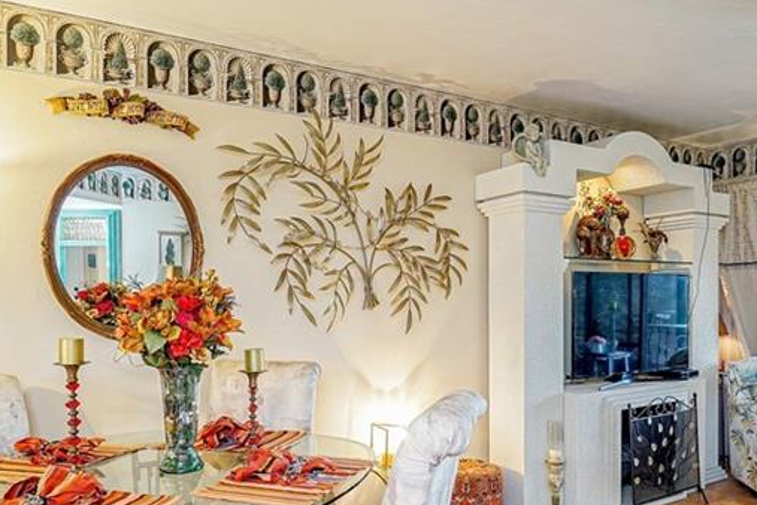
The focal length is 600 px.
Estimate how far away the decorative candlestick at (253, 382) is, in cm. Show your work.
Endpoints: (253, 348), (253, 427)
Physical size ≈ 26.7 cm
Size in pixels = 427 - 348 = 79 px
Distance = focal length · physical size / size in pixels = 600 · 26.7 / 79 = 202.8 cm
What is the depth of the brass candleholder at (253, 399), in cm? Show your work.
Endpoints: (255, 366), (250, 427)
Physical size ≈ 20.6 cm
Size in pixels = √((255 - 250)² + (427 - 366)²) = 61 px
Distance = focal length · physical size / size in pixels = 600 · 20.6 / 61 = 202.6 cm
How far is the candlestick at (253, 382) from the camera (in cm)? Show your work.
Endpoints: (253, 348), (253, 427)
Physical size ≈ 26.7 cm
Size in pixels = 427 - 348 = 79 px
Distance = focal length · physical size / size in pixels = 600 · 26.7 / 79 = 202.8 cm
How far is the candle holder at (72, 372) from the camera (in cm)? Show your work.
Endpoints: (70, 336), (70, 438)
Physical size ≈ 30.4 cm
Size in pixels = 438 - 336 = 102 px
Distance = focal length · physical size / size in pixels = 600 · 30.4 / 102 = 178.8 cm
